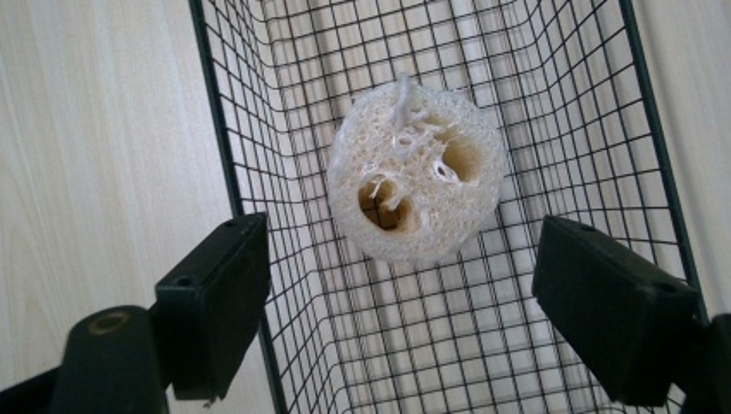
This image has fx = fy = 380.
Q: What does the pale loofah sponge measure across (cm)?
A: Around 5.8 centimetres
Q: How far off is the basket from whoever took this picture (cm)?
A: Around 20.7 centimetres
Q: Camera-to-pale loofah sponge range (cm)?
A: Around 12.6 centimetres
